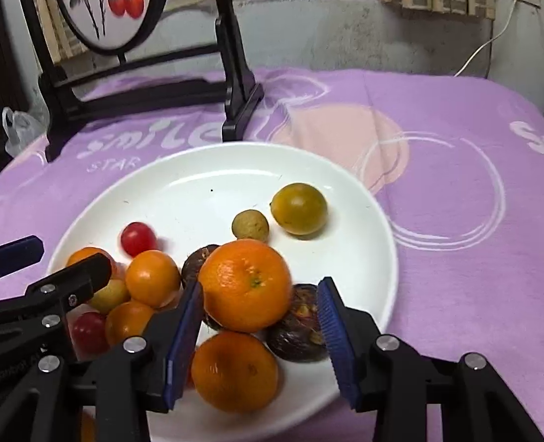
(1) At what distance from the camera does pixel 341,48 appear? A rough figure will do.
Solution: 84 cm.
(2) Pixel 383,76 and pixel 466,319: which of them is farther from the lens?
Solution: Pixel 383,76.
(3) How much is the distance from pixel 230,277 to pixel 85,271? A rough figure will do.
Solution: 7 cm.
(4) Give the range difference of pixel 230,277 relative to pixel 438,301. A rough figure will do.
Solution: -4 cm.
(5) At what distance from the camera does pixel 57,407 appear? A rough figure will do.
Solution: 5 cm.
